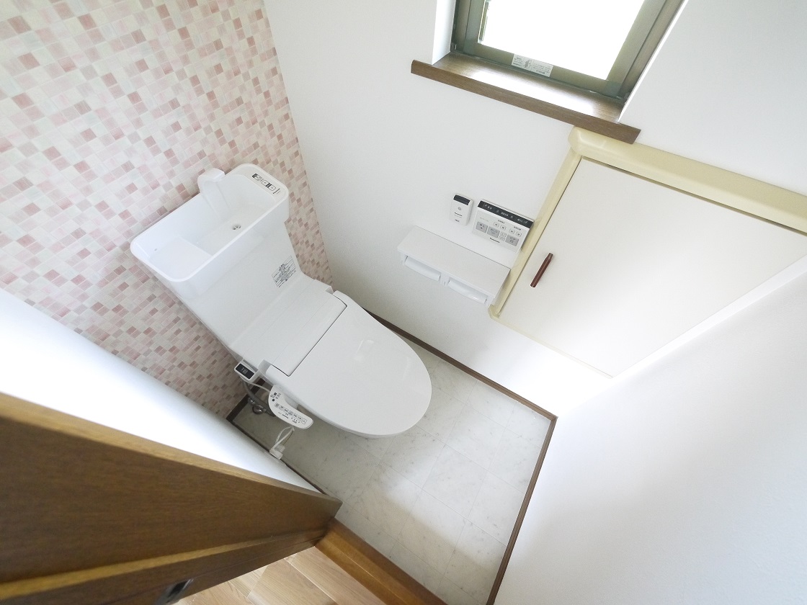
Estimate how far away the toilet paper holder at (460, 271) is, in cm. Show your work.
Opposite edges: (400, 243), (500, 289)
Actual size ≈ 33.8 cm
Size in the image = √((500 − 400)² + (289 − 243)²) = 110 px
Focal length ≈ 330 px
Depth = focal length × actual size / size in the image = 330 × 33.8 / 110 = 101.4 cm
